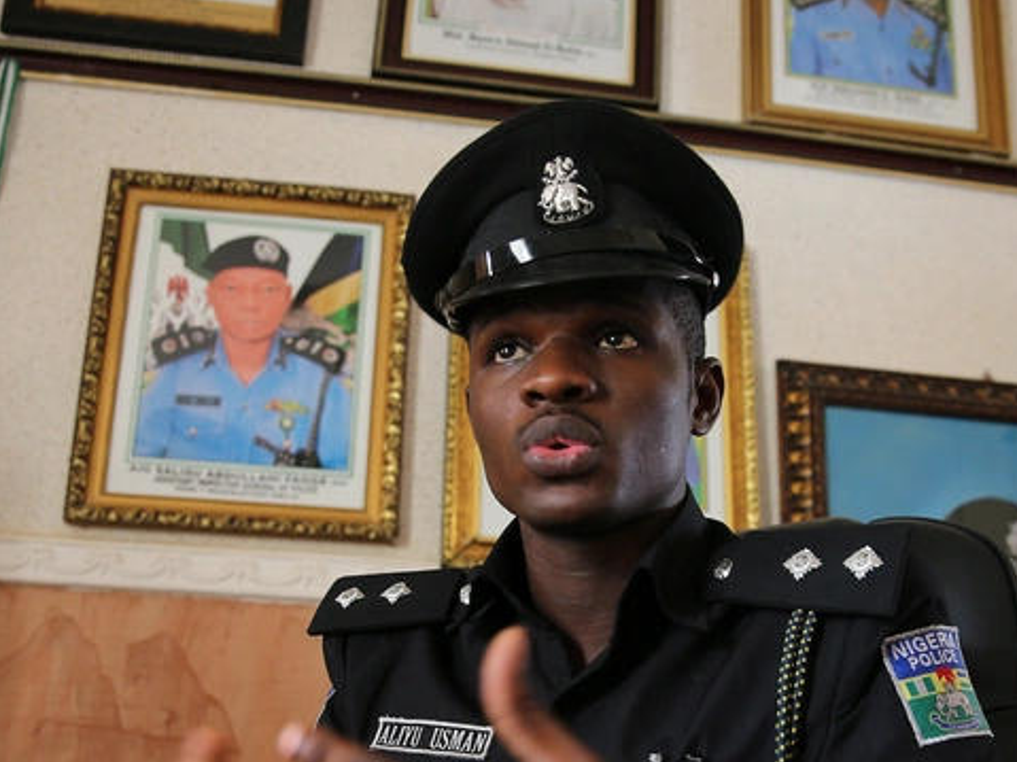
(1) Actual length of the peaked police cap near x=570, y=211, please. I need it in inches. Format: JSON
Solution: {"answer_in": 10.9}
(2) Range to the peaked police cap near x=570, y=211, in inches? Format: JSON
Solution: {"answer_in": 41.3}
